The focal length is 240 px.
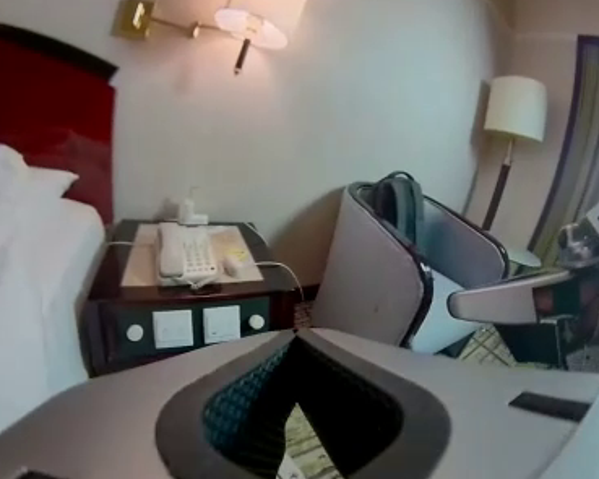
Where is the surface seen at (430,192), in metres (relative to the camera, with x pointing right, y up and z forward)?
(0.889, 0.299, 1.524)

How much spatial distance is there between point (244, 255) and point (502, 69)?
2.38 metres

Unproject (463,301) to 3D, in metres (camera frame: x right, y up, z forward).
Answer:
(0.131, -0.053, 0.178)

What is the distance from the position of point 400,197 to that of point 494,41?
5.465 feet

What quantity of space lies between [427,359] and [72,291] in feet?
2.15

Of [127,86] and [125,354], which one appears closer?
[125,354]

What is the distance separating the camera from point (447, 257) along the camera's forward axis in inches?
47.21

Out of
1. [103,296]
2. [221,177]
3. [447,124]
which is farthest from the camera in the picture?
[447,124]

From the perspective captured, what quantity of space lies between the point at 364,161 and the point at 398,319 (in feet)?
2.49

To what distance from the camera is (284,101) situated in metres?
0.85

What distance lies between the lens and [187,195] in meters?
0.85

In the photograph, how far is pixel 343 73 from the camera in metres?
0.89

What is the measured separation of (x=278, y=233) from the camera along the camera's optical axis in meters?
1.12

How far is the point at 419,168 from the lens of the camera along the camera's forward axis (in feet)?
4.47

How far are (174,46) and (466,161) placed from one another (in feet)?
6.41

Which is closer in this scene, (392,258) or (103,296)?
(103,296)

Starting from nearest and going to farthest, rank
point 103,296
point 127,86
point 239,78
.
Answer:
point 103,296 < point 127,86 < point 239,78

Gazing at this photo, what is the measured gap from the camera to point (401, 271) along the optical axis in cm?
72.5

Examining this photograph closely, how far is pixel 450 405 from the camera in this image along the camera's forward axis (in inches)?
2.15

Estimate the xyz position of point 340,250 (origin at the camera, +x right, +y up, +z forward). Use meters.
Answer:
(0.173, -0.050, 1.049)

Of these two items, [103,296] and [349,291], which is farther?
[349,291]

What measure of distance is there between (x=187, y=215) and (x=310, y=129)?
0.60 metres

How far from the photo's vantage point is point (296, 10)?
54.4 centimetres
